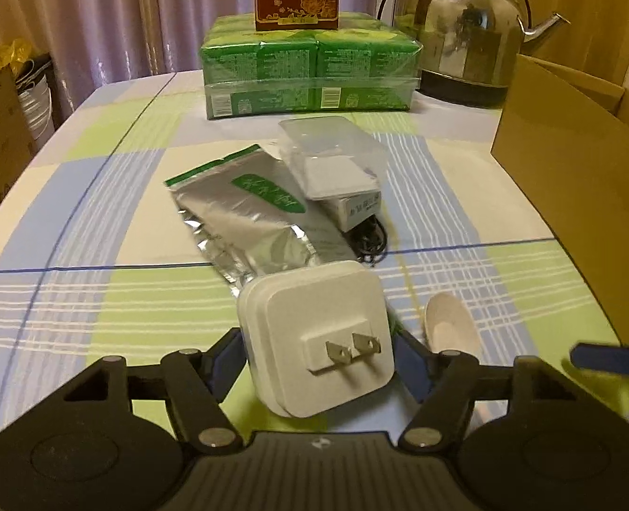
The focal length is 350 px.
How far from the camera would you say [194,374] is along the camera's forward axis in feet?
0.287

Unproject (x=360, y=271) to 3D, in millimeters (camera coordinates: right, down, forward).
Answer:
(19, 7, 143)

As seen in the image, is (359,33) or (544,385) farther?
(359,33)

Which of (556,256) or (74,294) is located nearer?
(74,294)

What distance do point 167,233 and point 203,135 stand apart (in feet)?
0.528

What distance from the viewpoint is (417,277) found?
24.2 centimetres

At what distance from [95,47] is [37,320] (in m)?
1.377

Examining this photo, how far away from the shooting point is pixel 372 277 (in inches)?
5.65

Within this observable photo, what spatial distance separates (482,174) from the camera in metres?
0.337

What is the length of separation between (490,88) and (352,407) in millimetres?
502

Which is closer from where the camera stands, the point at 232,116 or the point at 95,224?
the point at 95,224

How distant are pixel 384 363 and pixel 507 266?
0.565 feet

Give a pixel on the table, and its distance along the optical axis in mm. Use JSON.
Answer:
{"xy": [67, 318], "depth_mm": 205}

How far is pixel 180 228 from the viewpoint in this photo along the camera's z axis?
0.885 ft

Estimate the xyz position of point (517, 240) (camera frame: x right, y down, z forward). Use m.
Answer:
(0.176, -0.013, 0.271)

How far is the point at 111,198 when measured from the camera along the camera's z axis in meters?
0.296

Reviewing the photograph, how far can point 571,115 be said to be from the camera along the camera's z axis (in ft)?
0.735

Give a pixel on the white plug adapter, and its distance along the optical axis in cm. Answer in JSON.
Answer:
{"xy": [319, 342], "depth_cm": 13.0}

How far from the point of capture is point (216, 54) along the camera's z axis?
33.8 centimetres
